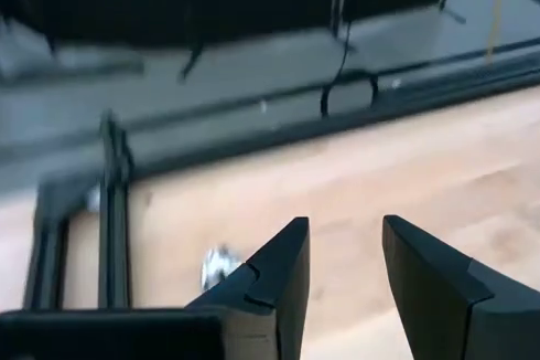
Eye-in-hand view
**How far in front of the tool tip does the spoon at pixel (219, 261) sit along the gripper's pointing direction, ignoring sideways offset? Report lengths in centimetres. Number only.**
17.8

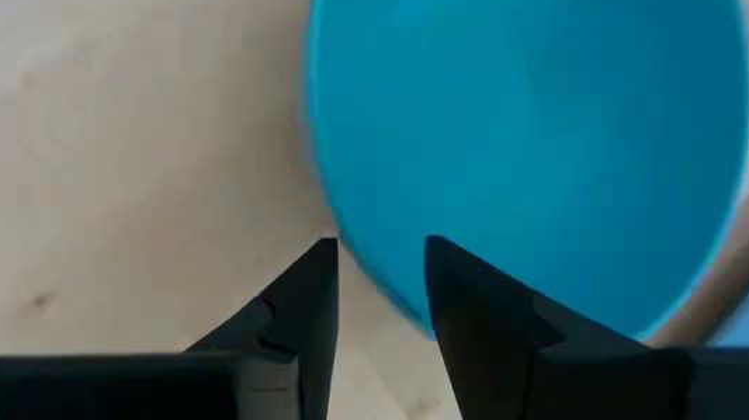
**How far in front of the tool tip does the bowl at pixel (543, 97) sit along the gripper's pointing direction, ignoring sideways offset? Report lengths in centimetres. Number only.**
8.6

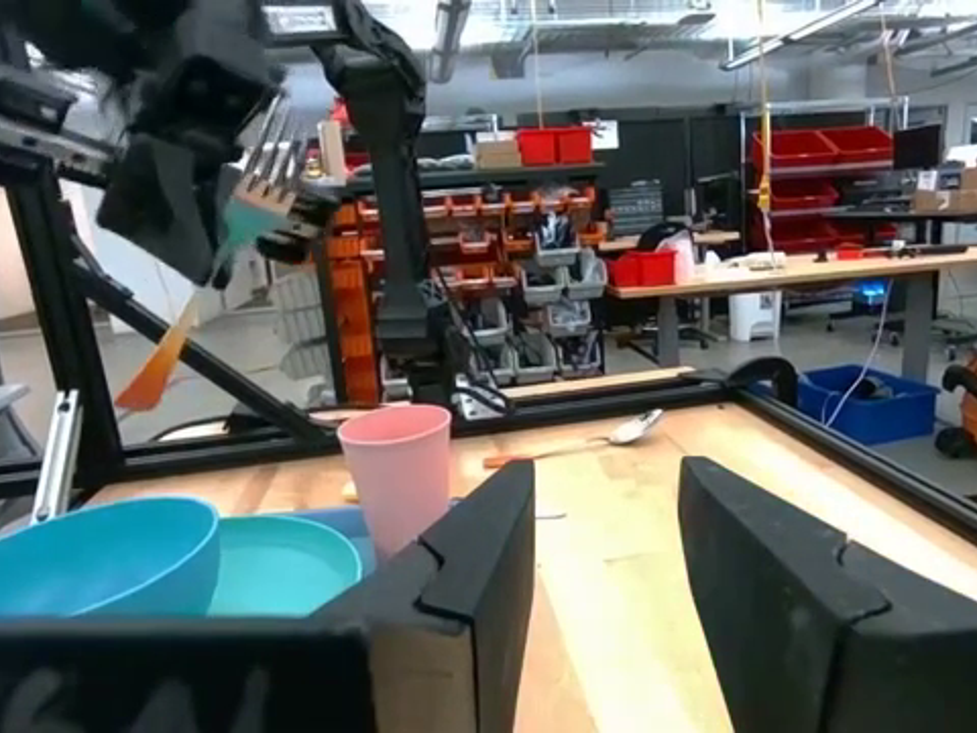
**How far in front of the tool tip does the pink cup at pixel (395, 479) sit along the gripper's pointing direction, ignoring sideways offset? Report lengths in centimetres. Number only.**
30.6

